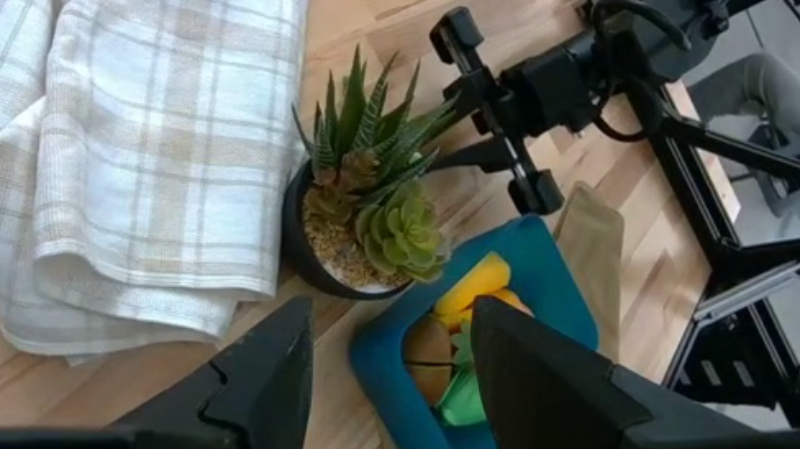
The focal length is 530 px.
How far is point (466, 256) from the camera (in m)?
0.40
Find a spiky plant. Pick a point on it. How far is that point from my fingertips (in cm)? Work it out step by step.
Where the fingertips would meet: at (403, 323), depth ≈ 11.0 cm
Spiky plant: at (368, 143), depth ≈ 29.8 cm
Ahead = object depth - fingertip depth = 29.8 - 11.0 = 18.8 cm
Right of the fingertips ≈ -0.2 cm
Down from the fingertips ≈ -6.8 cm
Distance = sqrt(ahead^2 + right^2 + down^2) = sqrt(18.8^2 + (-0.2)^2 + (-6.8)^2) = 20.0 cm
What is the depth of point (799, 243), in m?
0.65
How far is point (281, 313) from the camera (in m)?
0.10
